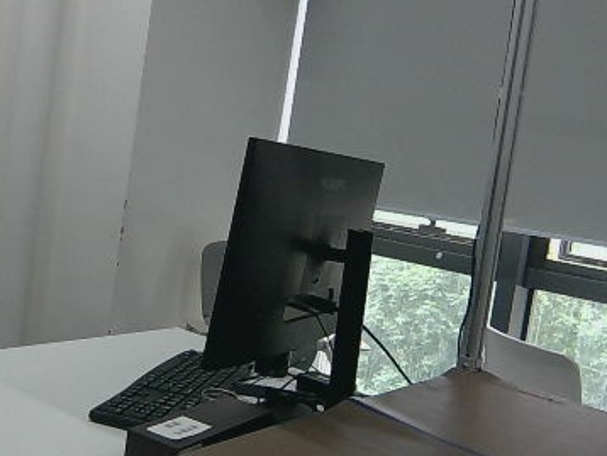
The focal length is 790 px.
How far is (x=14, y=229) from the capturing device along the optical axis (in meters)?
2.498

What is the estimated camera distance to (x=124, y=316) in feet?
8.004

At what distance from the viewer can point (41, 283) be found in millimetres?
2516

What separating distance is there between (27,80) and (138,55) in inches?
15.71

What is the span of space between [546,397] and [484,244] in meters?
0.267

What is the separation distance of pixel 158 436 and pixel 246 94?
6.233 ft

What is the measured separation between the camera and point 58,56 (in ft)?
8.046

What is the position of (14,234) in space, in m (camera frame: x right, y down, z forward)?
(-0.943, 0.023, 2.500)

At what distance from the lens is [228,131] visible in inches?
105.49

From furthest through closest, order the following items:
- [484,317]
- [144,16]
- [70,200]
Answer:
[70,200] > [144,16] > [484,317]

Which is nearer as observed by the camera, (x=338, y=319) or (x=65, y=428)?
(x=65, y=428)

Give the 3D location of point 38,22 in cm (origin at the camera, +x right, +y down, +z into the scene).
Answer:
(-82.9, -64.3, 239.1)

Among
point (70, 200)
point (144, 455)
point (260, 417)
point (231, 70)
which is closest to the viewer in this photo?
point (144, 455)

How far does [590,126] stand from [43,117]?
1.701m

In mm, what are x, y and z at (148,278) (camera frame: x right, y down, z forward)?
(-498, 164, 2495)

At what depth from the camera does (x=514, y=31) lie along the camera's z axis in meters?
1.343

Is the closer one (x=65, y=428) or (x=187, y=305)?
(x=65, y=428)

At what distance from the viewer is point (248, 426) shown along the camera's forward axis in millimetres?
1090

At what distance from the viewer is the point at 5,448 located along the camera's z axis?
101.3cm

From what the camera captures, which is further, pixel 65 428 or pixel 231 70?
pixel 231 70

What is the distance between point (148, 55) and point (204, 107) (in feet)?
1.015

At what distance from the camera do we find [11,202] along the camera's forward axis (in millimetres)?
2489

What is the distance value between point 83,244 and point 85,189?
0.579ft
